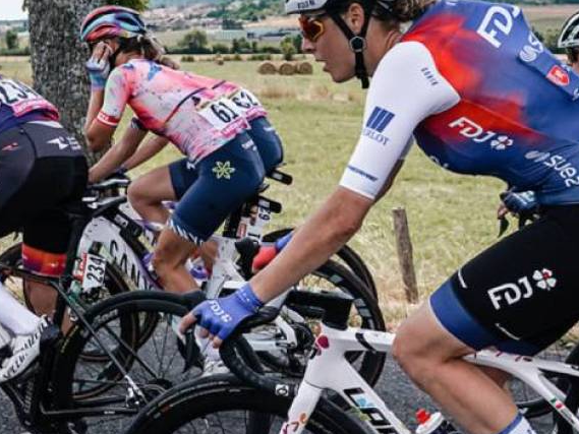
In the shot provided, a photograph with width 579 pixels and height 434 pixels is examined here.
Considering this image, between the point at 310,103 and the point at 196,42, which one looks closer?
the point at 310,103

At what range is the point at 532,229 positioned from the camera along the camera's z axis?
3.20m

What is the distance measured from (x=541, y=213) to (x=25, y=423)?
288 cm

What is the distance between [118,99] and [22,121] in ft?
3.83

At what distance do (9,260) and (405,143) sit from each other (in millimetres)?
3962

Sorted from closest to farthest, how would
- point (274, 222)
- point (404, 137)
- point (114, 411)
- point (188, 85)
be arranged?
point (404, 137) → point (114, 411) → point (188, 85) → point (274, 222)

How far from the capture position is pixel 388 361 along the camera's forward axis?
6.89m

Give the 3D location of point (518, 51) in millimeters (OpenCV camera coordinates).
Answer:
(720, -524, 3185)

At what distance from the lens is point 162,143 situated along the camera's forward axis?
23.0 ft

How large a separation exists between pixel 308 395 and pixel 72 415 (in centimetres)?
184

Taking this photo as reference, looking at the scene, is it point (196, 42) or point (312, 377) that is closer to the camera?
point (312, 377)

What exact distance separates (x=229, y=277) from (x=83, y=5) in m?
4.71

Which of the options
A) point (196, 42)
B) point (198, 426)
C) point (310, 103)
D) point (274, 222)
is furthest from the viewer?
point (196, 42)

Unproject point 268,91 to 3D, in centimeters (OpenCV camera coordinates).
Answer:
(-89, -561, 4690)

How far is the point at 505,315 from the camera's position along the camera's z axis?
3141 millimetres

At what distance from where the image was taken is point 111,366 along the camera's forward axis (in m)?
5.05

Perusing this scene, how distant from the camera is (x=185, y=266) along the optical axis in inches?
251

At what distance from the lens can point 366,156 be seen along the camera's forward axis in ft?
10.1

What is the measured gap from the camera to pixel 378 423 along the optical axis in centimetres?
345

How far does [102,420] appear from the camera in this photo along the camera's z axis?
556cm

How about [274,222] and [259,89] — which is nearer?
[274,222]

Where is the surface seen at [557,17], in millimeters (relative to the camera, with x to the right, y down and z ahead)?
(13538, -10144, 51047)

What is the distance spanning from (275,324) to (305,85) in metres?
46.3
